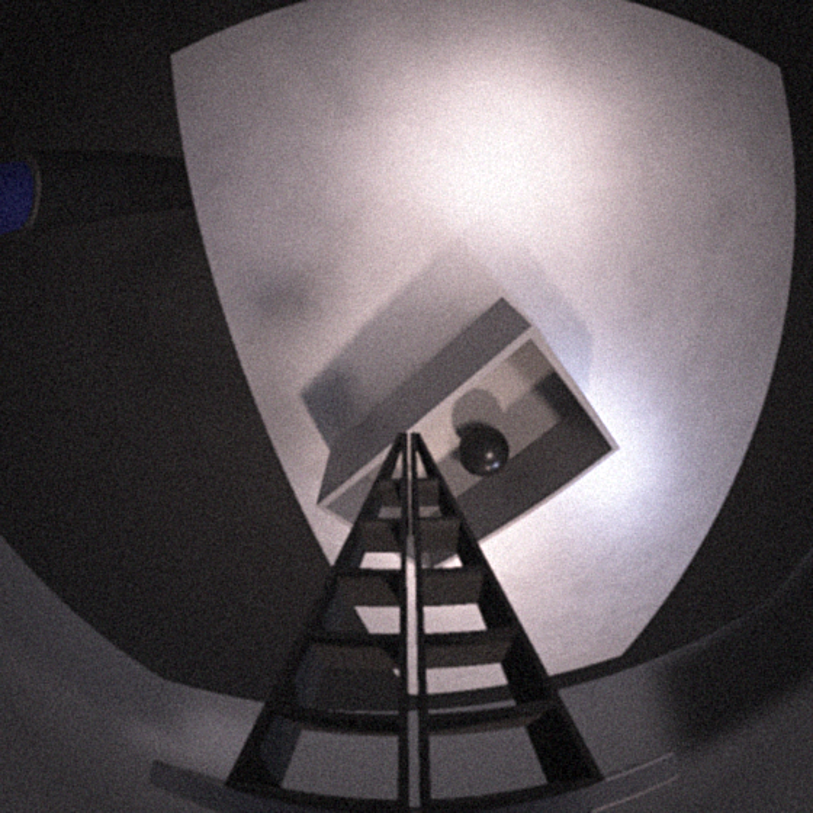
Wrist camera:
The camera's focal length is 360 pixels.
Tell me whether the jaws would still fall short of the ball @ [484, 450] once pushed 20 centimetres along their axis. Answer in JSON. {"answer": false}
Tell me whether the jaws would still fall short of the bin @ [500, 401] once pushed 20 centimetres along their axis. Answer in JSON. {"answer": false}
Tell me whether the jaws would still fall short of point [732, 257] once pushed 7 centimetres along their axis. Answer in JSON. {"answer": true}
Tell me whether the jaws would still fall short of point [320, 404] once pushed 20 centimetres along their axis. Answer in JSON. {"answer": false}
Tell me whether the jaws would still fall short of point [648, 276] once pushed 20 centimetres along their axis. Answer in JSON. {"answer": false}
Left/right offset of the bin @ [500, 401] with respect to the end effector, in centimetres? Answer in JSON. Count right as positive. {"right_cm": 7.7}
